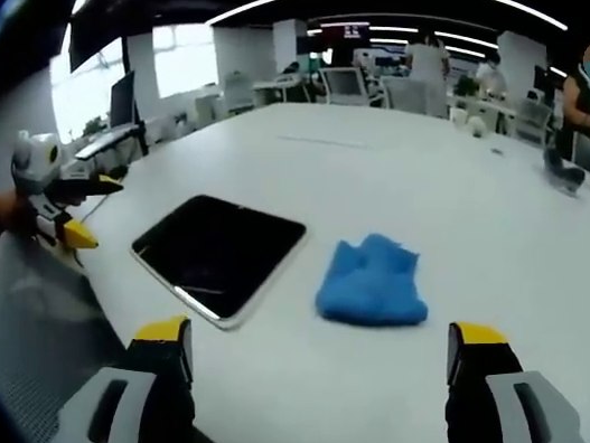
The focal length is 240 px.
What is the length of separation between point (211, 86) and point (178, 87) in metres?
0.897

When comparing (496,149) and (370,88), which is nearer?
(496,149)

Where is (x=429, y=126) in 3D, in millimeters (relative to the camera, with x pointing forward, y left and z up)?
(704, -481, 344)

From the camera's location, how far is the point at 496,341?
0.066 metres

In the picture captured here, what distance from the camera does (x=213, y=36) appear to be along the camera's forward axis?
423.4 cm

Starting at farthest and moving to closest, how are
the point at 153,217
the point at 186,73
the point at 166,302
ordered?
the point at 186,73
the point at 153,217
the point at 166,302

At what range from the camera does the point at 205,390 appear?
0.144 metres

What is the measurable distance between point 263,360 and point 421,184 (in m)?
0.368

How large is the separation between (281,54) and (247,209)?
7.057 m

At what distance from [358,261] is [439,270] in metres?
0.093

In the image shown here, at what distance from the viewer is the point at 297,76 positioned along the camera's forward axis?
414.8 centimetres

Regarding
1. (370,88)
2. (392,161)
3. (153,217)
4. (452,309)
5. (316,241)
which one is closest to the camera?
(452,309)

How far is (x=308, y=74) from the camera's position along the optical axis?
3847 millimetres

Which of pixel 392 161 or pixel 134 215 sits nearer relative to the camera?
pixel 134 215

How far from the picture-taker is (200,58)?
14.017ft

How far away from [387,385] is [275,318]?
11.3 centimetres

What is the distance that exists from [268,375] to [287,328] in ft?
0.153

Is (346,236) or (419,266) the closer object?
(419,266)

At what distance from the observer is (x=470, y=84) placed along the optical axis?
2.064 meters

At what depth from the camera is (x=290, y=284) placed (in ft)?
0.754

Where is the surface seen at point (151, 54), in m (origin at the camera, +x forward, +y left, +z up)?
(3.316, 3.093, 3.466)

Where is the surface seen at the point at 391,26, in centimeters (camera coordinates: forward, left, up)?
(392.2, -225.3, 480.8)

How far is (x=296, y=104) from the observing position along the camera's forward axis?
3.809ft
